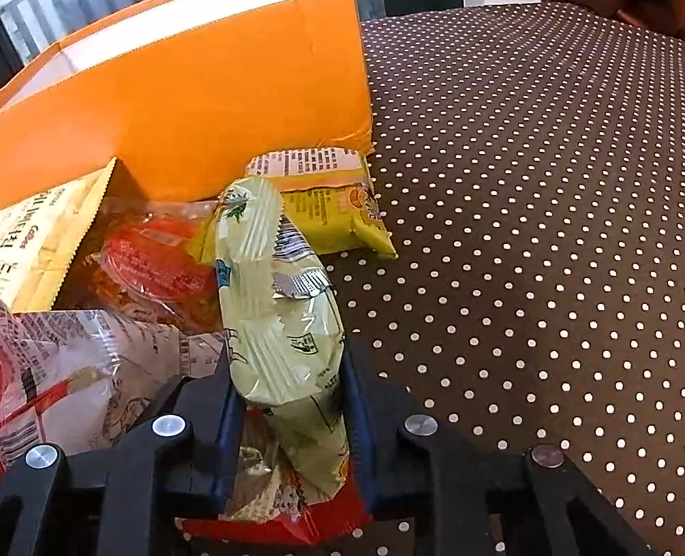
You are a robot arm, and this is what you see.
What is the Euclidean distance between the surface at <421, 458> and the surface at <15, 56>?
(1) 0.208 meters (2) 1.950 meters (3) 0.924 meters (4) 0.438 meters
3
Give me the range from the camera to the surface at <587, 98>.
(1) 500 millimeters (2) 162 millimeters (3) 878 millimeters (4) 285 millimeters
4
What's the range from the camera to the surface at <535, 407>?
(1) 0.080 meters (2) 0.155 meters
2
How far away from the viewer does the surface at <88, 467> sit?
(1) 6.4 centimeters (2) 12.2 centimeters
1
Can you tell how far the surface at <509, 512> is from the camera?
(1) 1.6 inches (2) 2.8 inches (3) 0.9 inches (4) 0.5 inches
2
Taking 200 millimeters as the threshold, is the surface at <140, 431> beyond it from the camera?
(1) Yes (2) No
2
